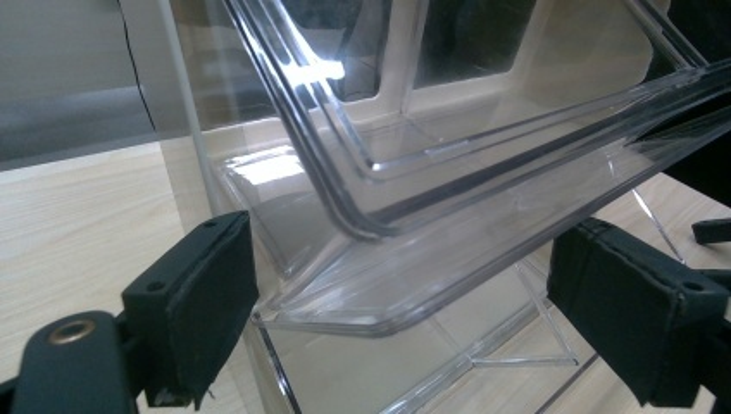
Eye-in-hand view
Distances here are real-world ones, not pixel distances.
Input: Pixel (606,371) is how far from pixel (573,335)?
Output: 30 mm.
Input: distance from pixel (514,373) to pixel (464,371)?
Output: 35 mm.
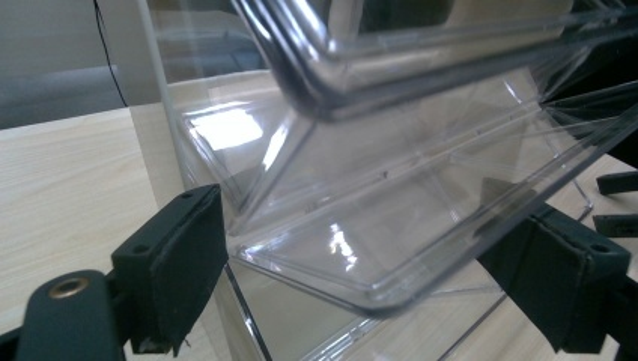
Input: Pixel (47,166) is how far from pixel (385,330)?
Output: 330 mm.
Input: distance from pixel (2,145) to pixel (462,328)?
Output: 442 mm.
